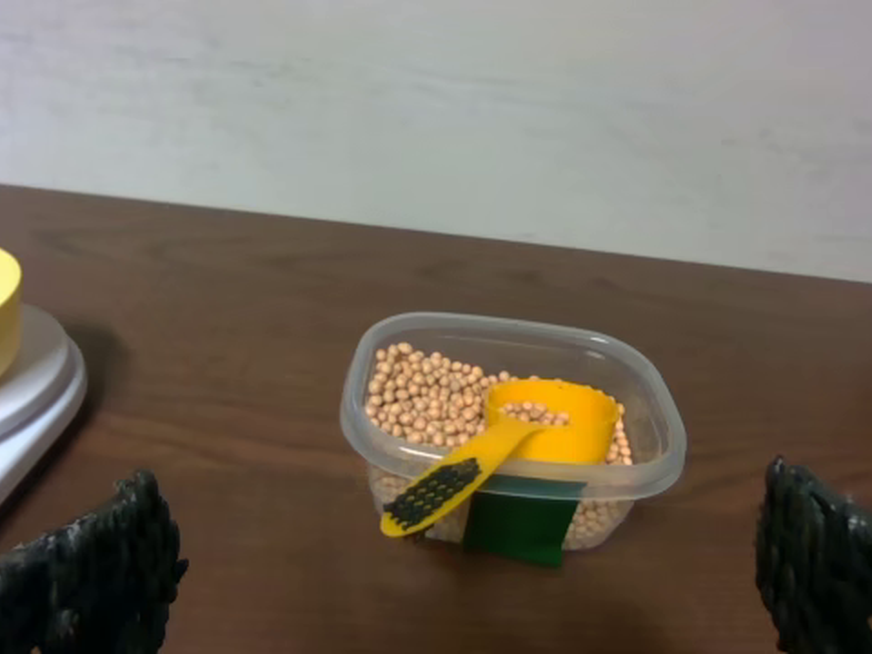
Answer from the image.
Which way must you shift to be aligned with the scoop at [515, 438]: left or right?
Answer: Right, judging by the image.
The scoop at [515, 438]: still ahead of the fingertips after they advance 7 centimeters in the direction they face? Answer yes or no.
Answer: Yes.
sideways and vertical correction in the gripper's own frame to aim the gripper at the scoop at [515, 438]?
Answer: Go 2.5 centimeters right and 7.5 centimeters down.
